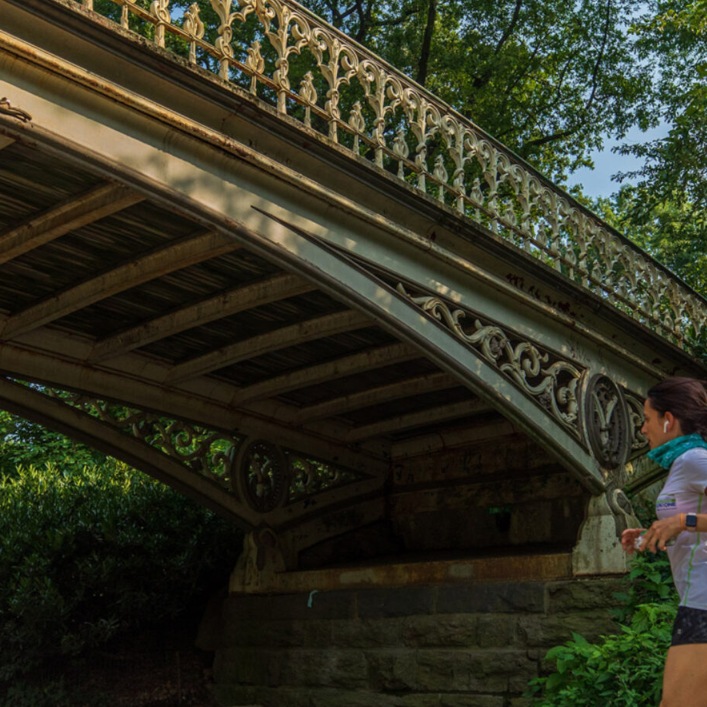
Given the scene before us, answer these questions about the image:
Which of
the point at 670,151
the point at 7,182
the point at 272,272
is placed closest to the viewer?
the point at 7,182

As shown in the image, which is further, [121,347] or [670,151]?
[670,151]

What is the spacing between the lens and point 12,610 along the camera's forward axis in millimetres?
9899

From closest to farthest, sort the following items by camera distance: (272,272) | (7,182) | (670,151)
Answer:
(7,182), (272,272), (670,151)

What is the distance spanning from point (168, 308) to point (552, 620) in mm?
4122

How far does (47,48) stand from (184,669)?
770cm

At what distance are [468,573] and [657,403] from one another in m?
5.61

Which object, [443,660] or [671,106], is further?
[671,106]

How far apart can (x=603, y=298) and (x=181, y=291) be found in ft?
12.9

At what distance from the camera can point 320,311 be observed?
26.4 feet

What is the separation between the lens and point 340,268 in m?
6.85

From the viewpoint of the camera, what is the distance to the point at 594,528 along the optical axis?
27.6 feet

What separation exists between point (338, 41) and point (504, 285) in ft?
7.71

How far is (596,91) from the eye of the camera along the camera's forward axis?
795 inches

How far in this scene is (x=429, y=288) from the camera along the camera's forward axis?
296 inches

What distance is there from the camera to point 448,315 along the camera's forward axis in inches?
301

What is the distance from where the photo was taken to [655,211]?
22063 mm

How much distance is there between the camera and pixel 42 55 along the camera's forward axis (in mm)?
5400

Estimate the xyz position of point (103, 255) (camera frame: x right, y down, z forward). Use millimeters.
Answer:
(-1808, -703, 7120)

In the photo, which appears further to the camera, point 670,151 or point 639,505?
point 670,151

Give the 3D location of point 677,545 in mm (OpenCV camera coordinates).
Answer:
(1155, 685, 3533)

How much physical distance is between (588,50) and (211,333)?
1437 centimetres

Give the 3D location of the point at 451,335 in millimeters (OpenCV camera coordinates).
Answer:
(749, -137, 7578)
